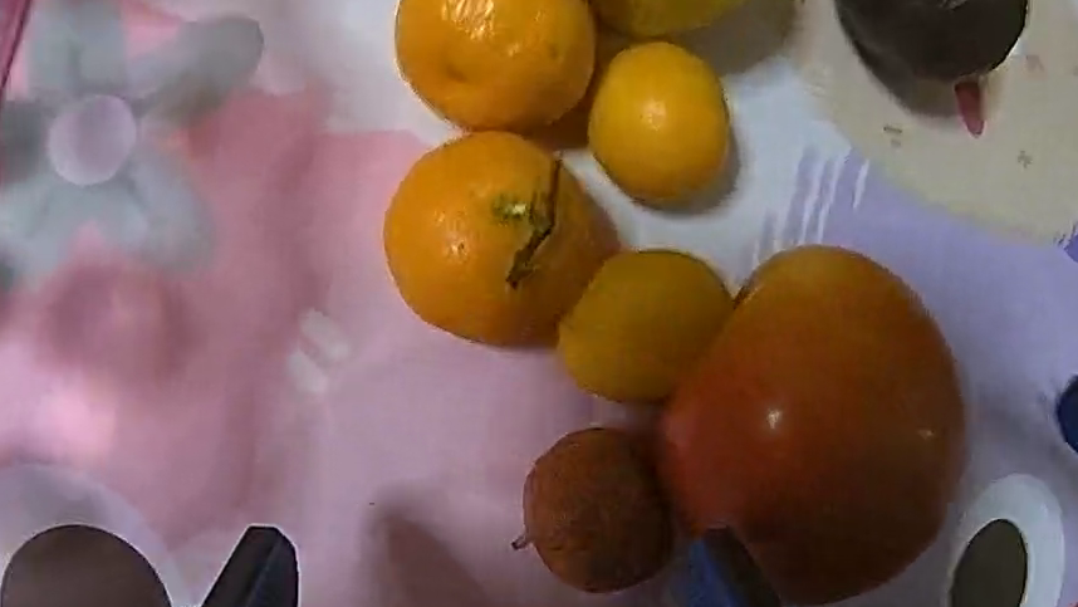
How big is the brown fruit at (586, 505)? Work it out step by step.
Actual size: about 3.2 cm
Endpoints: (566, 437), (612, 589)
Size in the image = sqrt((612 - 566)^2 + (589 - 437)^2) = 159 px
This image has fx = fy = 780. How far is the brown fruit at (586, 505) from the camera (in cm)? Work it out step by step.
Depth = focal length * actual size / size in the image = 780 * 3.2 / 159 = 15.7 cm
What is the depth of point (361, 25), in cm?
16.5
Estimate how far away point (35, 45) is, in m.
0.15
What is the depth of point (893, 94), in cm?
19.5
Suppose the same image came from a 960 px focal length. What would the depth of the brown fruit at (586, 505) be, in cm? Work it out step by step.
Depth = focal length * actual size / size in the image = 960 * 3.2 / 159 = 19.3 cm
